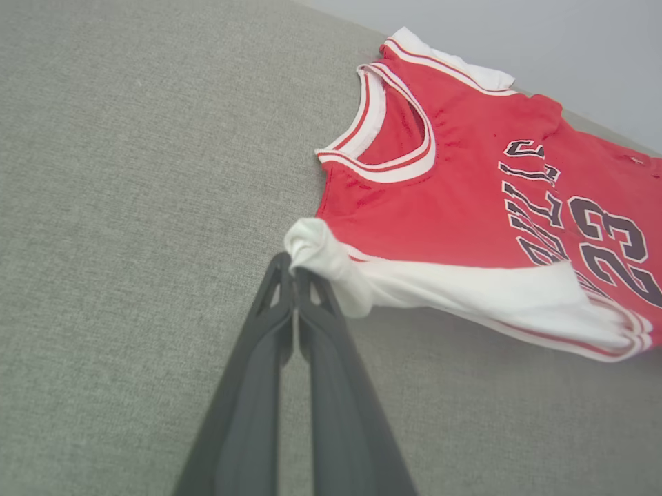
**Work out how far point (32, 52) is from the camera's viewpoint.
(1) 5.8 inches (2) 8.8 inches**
2

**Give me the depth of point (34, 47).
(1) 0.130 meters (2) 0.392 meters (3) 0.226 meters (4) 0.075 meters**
3

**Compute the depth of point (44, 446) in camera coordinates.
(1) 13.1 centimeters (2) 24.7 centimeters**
1

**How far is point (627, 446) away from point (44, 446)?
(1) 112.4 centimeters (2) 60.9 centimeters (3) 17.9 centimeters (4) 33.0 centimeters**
4

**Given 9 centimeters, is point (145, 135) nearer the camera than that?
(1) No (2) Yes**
1

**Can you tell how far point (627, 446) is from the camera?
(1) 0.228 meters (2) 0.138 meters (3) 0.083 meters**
1

